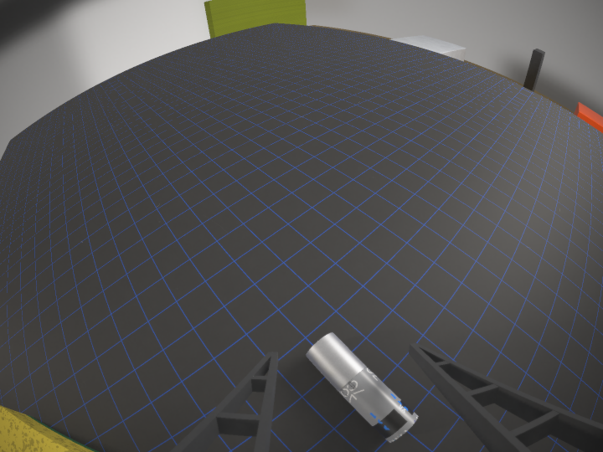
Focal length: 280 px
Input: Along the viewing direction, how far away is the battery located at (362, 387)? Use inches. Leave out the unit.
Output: 5.0
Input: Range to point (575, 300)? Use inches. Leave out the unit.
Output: 6.2
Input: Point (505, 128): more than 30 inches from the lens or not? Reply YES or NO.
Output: NO
